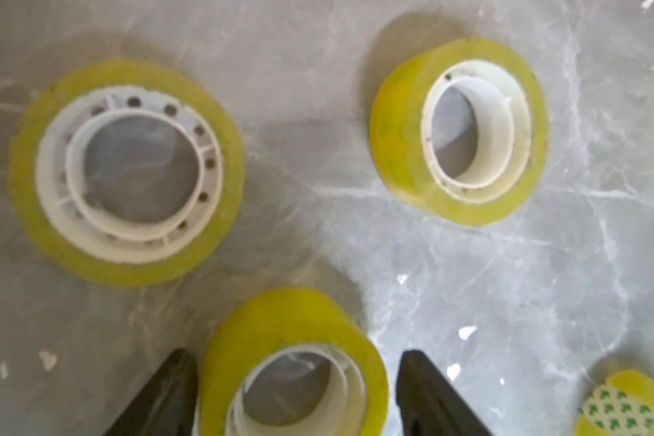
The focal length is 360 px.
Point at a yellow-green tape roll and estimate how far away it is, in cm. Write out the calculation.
Location: (473, 197)
Opposite edges: (369, 132), (547, 132)
Size in the image = 547 - 369 = 178 px
True size ≈ 5.0 cm
Distance from the camera = focal length * true size / size in the image = 360 * 5.0 / 178 = 10.1 cm
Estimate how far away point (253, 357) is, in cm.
8.3
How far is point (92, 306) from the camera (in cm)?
9.2
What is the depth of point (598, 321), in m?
0.136
